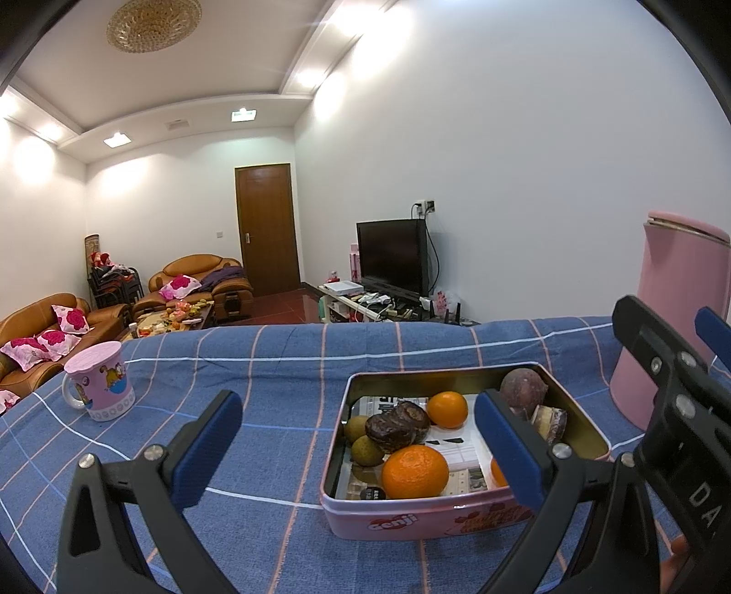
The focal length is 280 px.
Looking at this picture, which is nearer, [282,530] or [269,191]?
[282,530]

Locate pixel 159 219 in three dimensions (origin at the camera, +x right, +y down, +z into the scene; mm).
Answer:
(-2980, -1411, 3293)

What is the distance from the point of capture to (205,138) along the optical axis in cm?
331.9

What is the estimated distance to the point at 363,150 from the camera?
2153mm

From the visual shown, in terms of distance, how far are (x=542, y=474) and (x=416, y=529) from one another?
0.397 ft

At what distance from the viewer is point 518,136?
91.9 cm

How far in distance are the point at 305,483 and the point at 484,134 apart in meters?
1.520

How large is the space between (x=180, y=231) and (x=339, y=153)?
8.746 feet

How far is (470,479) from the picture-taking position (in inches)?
7.03

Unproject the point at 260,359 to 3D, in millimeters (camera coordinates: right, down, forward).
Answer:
(-119, 58, 328)

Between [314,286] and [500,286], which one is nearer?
[500,286]

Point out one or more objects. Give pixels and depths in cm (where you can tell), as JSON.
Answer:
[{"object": "round purple fruit", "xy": [523, 391], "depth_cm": 21.7}, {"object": "pink tin", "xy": [411, 521], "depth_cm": 12.9}, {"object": "pink cartoon mug", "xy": [98, 386]}, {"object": "dark wrinkled fruit", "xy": [396, 427], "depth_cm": 19.0}]

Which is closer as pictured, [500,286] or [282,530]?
[282,530]

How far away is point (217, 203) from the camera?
3.669 meters

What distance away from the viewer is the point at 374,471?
0.665 ft

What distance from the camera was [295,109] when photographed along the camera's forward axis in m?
3.273

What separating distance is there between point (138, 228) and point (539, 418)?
4761 mm

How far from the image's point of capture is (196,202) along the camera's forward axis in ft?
11.522
